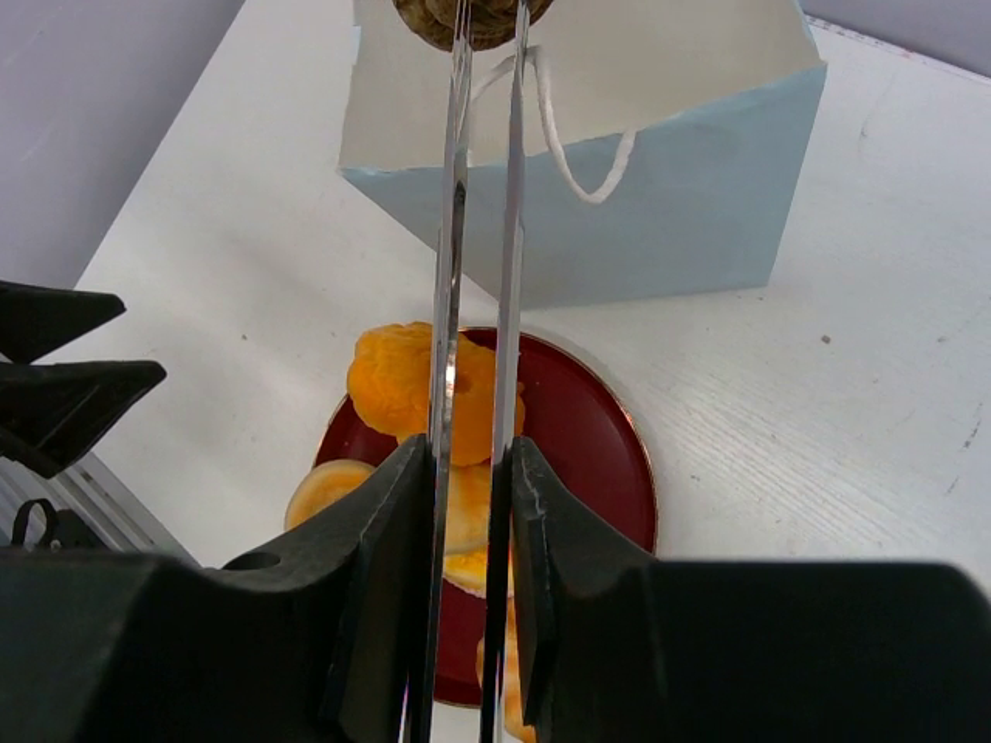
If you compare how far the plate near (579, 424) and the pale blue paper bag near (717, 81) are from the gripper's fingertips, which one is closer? The pale blue paper bag.
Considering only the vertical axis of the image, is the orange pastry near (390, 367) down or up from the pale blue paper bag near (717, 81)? Down.
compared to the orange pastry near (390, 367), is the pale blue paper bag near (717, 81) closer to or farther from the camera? Closer.
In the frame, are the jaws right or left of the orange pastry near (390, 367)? Right.
